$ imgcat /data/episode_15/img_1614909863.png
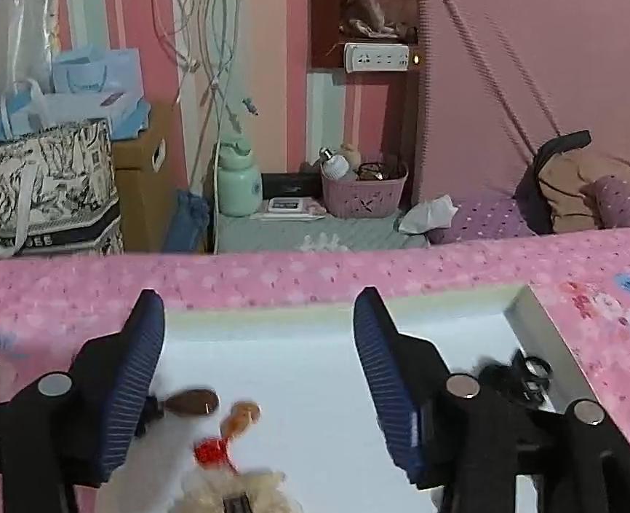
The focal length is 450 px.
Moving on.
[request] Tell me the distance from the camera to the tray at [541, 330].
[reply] 338 mm.
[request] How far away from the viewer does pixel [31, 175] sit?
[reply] 533 mm.
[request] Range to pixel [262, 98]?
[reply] 955 mm.
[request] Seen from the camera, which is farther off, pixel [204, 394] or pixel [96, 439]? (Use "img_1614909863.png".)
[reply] Pixel [204, 394].
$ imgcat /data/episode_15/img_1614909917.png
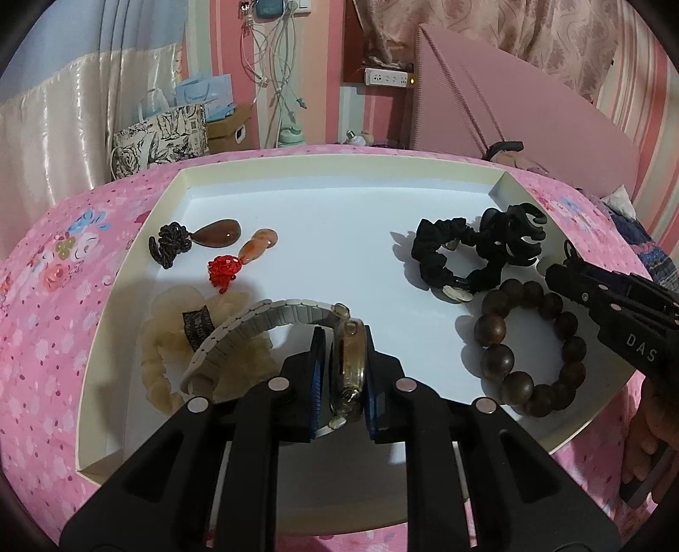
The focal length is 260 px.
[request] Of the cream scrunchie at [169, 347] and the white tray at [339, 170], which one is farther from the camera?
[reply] The white tray.
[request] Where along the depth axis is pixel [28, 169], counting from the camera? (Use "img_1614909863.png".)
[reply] 531 mm.
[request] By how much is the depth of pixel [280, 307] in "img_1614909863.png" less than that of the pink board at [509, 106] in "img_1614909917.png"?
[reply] 341 mm.
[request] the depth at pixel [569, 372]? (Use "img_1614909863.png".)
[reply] 299 mm.
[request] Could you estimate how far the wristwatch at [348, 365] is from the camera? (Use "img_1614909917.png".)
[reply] 82 mm.
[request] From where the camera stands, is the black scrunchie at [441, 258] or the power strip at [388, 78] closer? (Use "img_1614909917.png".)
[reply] The black scrunchie.
